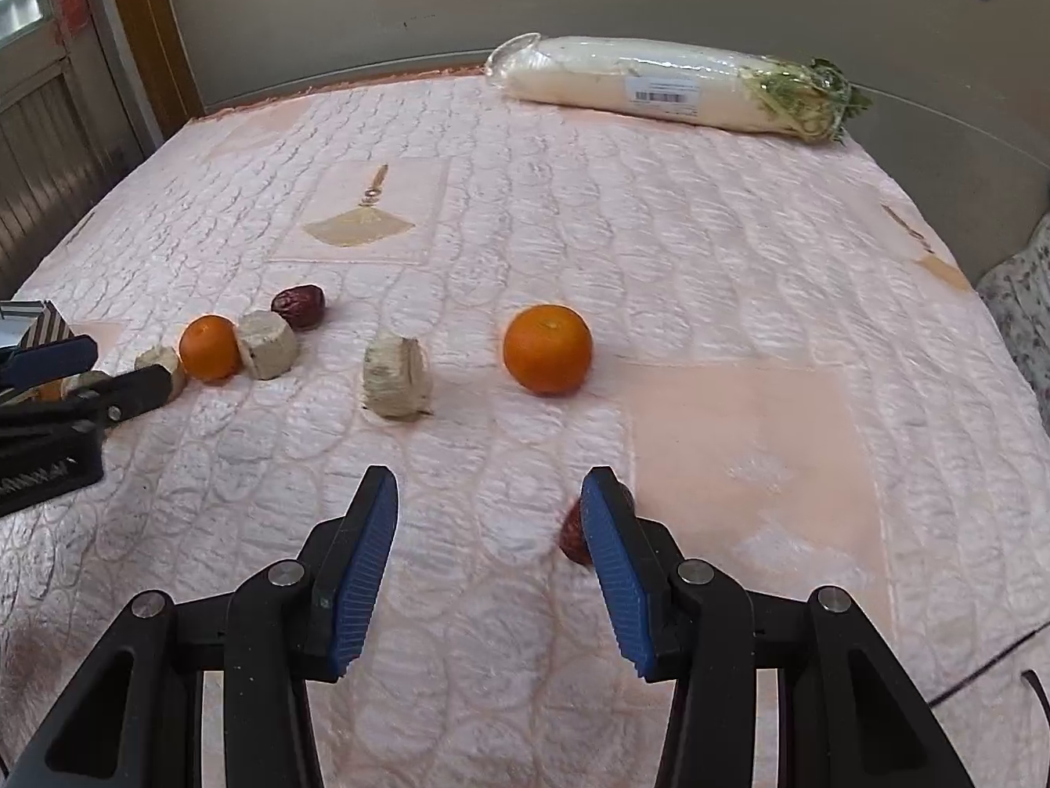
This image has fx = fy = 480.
Is the orange at pixel (549, 337) narrow enough for a parallel gripper with a 2 inches stroke? Format: JSON
Answer: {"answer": true}
The beige chunk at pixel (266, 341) stays where it is. Does the orange at pixel (549, 337) need to be moved left or right to reach it? Format: JSON
Answer: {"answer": "left"}
